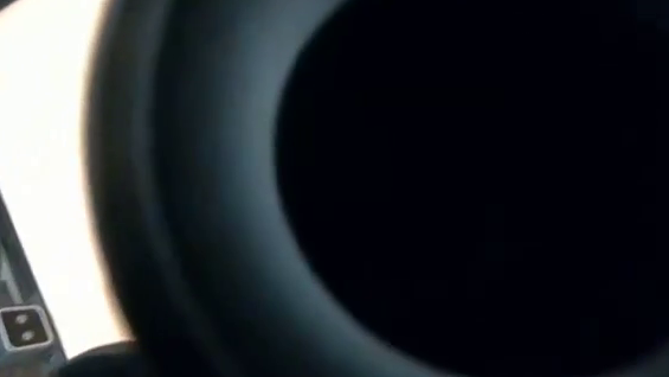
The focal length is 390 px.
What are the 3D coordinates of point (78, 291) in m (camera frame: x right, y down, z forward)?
(-0.269, 0.108, 0.404)

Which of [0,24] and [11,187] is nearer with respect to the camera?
[11,187]

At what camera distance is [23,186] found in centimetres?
44.8

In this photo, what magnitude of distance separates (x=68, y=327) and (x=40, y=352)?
0.03m

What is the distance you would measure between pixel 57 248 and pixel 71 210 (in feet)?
0.14

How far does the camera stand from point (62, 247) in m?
0.42

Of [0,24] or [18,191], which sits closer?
[18,191]

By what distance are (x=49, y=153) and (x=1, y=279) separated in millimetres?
146

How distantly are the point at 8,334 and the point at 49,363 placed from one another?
52 millimetres

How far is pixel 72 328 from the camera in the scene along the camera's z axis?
394 millimetres

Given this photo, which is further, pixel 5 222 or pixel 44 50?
pixel 44 50

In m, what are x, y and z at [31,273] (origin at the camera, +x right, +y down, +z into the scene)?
(-0.329, 0.092, 0.418)

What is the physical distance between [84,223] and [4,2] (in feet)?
1.14

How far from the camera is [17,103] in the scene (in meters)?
0.48

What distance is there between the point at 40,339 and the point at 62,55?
34.1 cm

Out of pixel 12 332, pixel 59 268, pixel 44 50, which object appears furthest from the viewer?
pixel 44 50

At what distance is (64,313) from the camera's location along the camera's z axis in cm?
40.0

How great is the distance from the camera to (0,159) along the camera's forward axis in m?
0.46

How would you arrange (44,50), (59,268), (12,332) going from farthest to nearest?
1. (44,50)
2. (59,268)
3. (12,332)

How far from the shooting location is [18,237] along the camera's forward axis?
432mm

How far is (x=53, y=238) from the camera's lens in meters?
0.42

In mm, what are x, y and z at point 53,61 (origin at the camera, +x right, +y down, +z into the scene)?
(-355, -161, 489)

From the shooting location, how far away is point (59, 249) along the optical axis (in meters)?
0.42
